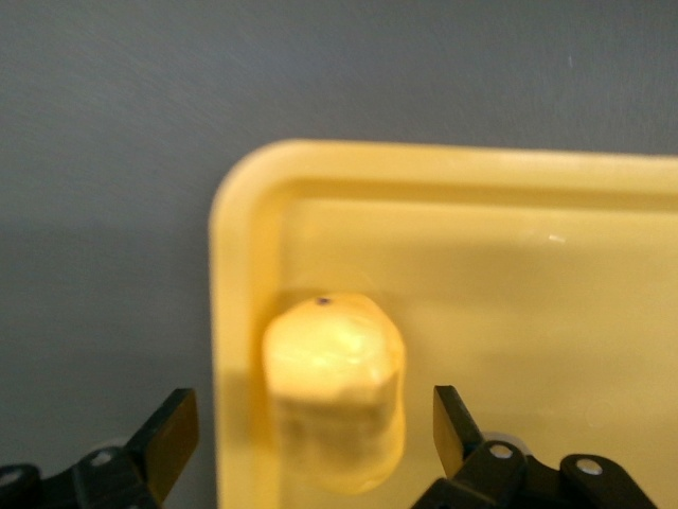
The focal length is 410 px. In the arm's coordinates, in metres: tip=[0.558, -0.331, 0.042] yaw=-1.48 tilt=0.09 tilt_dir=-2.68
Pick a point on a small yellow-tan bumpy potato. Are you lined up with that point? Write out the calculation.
Small yellow-tan bumpy potato: pixel (335, 387)
Where the gripper would land: (316, 414)
Gap right in the picture ≈ 0.008 m
Gap up in the picture ≈ 0.013 m
Picture right, in the arm's axes = (cos(yaw), sin(yaw)) = (cos(-1.48), sin(-1.48)) = (0.091, -0.996)
Picture up, in the arm's axes = (-sin(yaw), cos(yaw)) = (0.996, 0.091)
Move = gap right × picture right + gap up × picture up = 0.008 × (0.091, -0.996) + 0.013 × (0.996, 0.091) = (0.014, -0.007) m
Goal = tip + move = (0.558, -0.331) + (0.014, -0.007) = (0.572, -0.338) m
Distance to move = √(0.014² + (-0.007)²) = 0.016 m
Lined up (within 0.02 m)? 0.016 < 0.02, so yes
